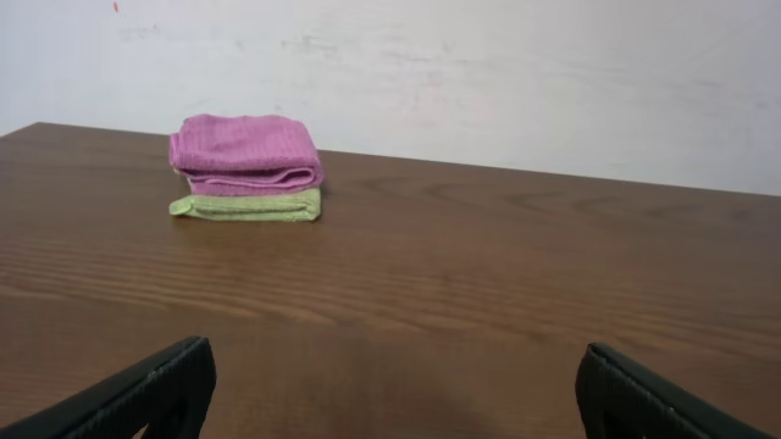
The mauve cloth seen at x=239, y=156 and the green cloth seen at x=291, y=206 sit about 7.5 cm from each other.
The depth of the green cloth seen at x=291, y=206 is 42.9 cm.
